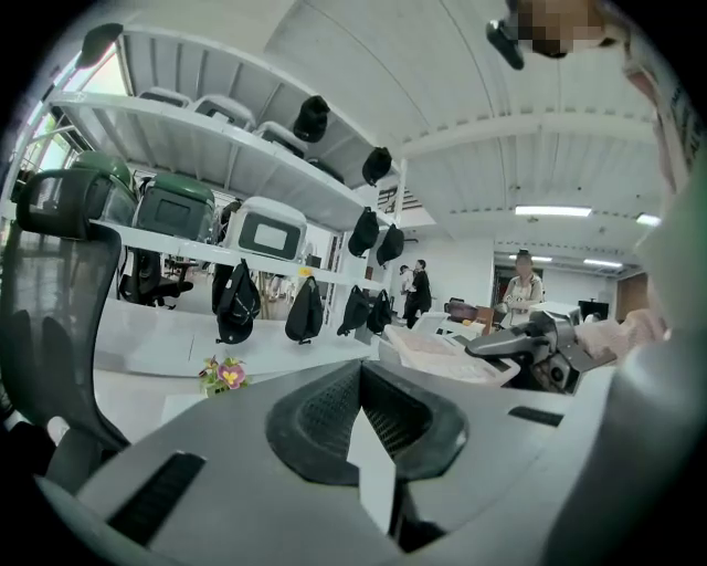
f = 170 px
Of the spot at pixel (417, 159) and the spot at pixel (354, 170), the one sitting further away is the spot at pixel (417, 159).
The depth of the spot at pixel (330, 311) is five feet.
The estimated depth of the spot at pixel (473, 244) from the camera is twelve feet.
